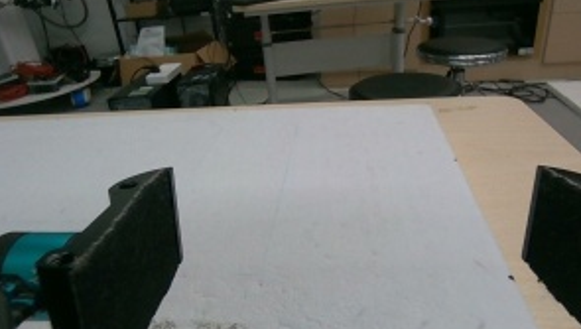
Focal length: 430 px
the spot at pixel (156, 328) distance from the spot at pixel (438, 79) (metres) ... 1.223
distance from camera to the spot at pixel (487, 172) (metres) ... 0.323
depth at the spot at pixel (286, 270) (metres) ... 0.216
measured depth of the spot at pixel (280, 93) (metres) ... 2.657
